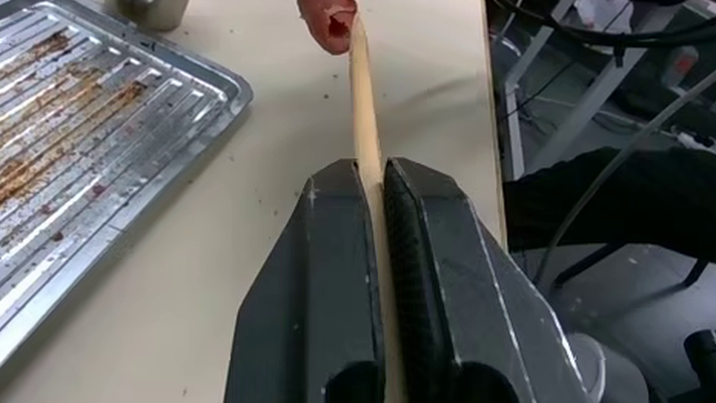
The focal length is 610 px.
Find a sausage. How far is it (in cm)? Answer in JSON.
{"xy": [326, 3], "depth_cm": 19.7}
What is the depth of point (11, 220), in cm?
22.2
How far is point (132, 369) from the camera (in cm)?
20.1
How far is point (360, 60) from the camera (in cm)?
16.0
